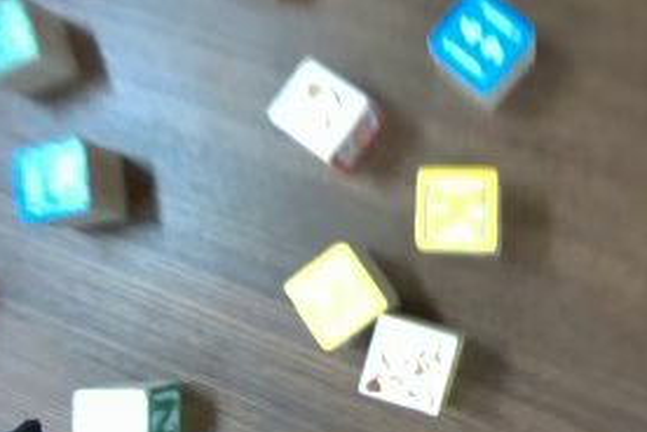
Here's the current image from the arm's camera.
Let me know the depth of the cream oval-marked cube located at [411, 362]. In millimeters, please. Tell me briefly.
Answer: 280 millimetres or so.
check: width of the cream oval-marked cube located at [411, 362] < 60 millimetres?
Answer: Yes
